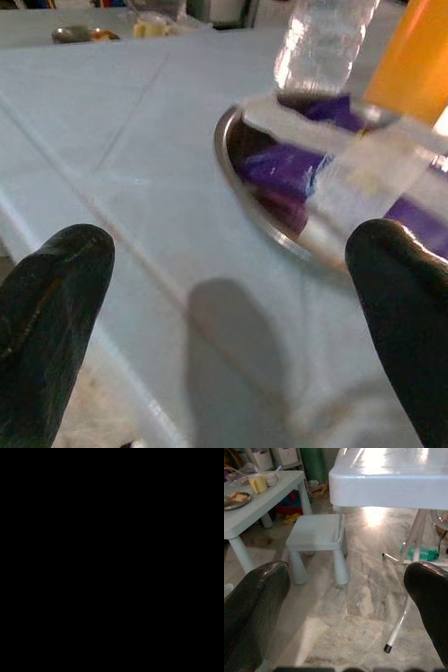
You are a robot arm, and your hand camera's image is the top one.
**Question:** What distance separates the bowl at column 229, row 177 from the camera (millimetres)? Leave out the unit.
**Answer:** 190

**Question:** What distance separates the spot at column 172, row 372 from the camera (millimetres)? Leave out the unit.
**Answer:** 135

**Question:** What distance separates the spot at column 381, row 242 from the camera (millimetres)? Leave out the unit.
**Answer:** 91

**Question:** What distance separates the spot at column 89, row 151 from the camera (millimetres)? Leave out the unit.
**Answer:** 233

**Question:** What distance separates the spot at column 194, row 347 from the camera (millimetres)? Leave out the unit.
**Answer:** 144

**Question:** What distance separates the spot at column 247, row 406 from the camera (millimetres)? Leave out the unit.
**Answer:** 131

